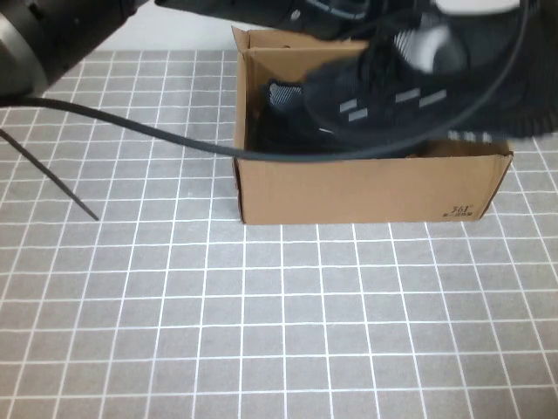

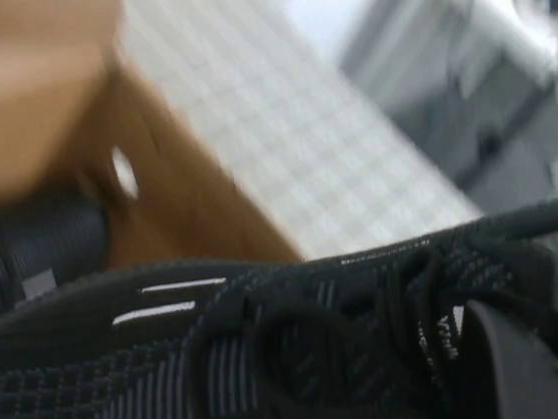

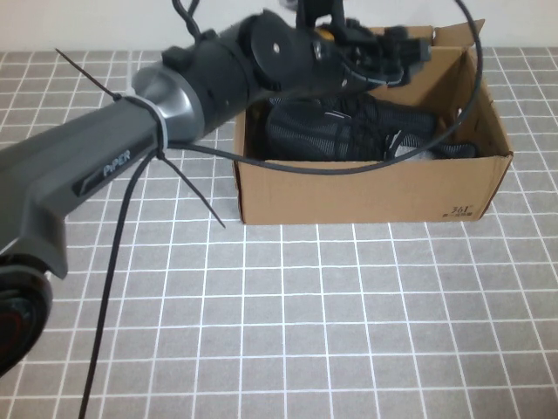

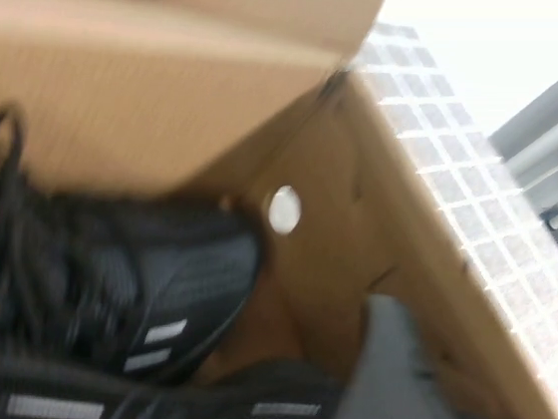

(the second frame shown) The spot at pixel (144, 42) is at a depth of 0.63 m.
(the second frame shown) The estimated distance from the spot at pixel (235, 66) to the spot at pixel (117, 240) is 0.29 m.
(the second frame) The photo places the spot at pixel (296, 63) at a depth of 0.73 m.
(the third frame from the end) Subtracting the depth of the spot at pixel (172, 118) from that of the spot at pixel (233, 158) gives 0.16 m.
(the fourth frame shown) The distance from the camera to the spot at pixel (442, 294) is 0.27 m.
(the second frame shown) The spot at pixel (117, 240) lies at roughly 0.46 m from the camera.
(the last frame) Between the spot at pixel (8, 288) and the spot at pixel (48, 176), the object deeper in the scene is the spot at pixel (48, 176).
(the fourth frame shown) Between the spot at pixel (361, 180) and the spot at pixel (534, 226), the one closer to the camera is the spot at pixel (361, 180).
